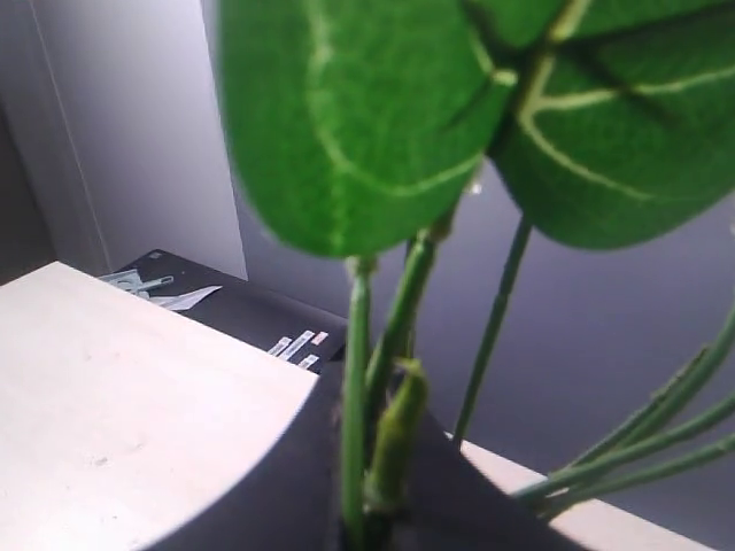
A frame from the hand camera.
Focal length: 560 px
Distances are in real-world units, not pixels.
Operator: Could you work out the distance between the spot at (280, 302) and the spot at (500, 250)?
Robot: It's about 450 millimetres.
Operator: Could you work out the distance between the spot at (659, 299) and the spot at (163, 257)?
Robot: It's about 948 millimetres.
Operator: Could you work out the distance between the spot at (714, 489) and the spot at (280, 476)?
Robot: It's about 832 millimetres.
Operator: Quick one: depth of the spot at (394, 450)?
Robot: Somewhere near 82 millimetres.
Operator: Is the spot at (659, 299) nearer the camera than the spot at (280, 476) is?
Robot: Nope
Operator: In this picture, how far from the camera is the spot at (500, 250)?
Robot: 799 millimetres.
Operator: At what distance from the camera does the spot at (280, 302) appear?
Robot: The spot at (280, 302) sits about 1065 millimetres away.
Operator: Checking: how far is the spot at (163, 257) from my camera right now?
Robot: Looks like 1218 millimetres.
